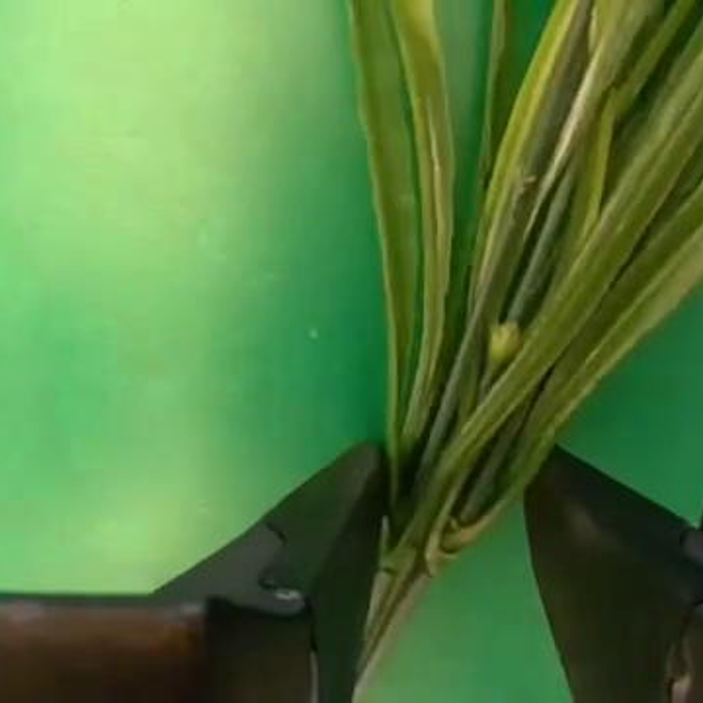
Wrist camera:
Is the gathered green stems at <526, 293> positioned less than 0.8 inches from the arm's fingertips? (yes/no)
no

